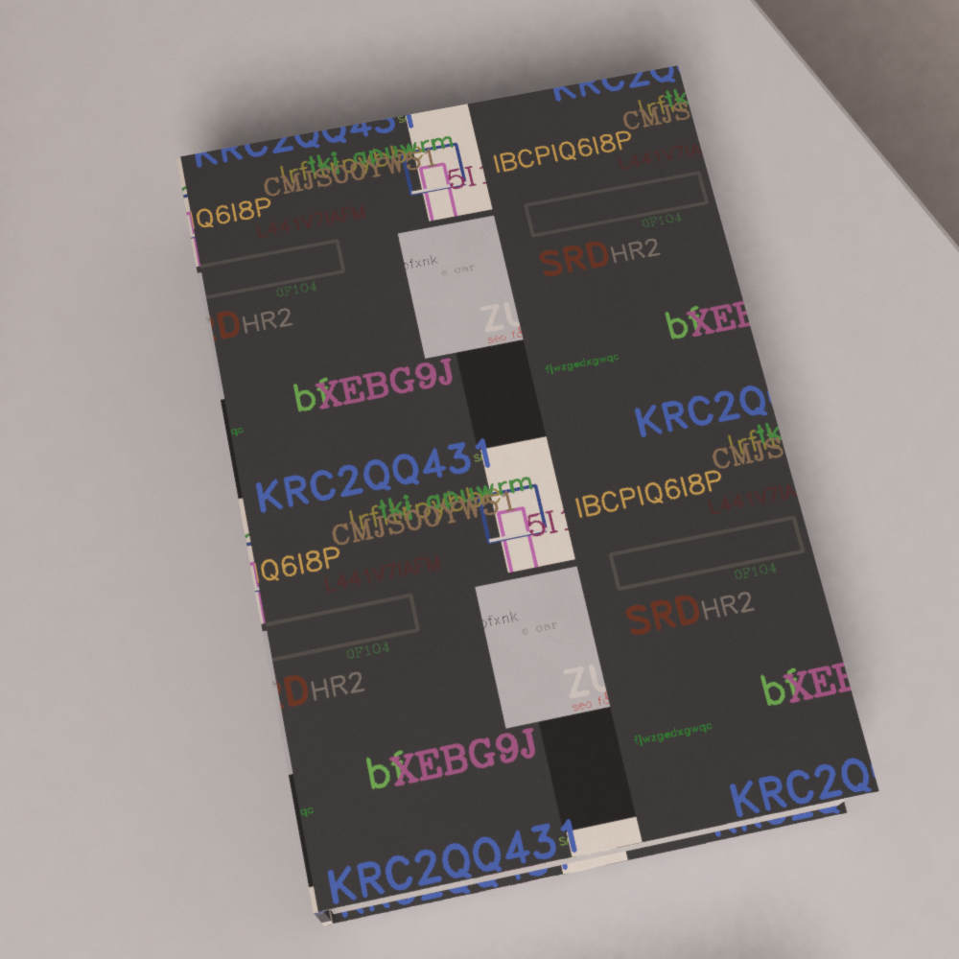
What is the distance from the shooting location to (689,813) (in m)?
0.382

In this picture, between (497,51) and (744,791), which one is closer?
(744,791)

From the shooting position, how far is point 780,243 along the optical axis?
459 millimetres

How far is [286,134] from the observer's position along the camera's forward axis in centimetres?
46.7

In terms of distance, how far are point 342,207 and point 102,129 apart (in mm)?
81

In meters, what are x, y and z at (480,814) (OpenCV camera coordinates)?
(0.000, 0.069, 0.382)

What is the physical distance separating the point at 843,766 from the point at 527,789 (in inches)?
2.58

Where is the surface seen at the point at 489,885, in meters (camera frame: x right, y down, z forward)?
(0.002, 0.089, 0.409)

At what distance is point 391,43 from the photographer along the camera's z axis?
0.475 metres

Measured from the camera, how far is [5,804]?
0.415 metres

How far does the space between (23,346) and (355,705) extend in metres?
0.130

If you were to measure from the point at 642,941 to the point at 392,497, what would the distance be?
0.112 meters

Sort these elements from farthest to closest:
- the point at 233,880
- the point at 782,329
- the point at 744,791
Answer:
the point at 782,329, the point at 233,880, the point at 744,791

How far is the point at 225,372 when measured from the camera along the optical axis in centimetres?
41.1

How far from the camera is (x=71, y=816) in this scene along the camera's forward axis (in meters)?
0.414

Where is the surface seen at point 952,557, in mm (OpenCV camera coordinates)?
(111, 18, 435)

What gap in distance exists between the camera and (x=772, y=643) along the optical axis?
393 millimetres

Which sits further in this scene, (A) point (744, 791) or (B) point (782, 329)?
(B) point (782, 329)

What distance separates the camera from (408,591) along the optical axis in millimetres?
396

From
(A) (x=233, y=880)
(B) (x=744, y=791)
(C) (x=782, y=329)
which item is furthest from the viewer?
(C) (x=782, y=329)

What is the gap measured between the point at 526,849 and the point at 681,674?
0.160 ft

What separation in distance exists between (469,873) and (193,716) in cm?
8.1

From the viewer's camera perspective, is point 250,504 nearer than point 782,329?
Yes
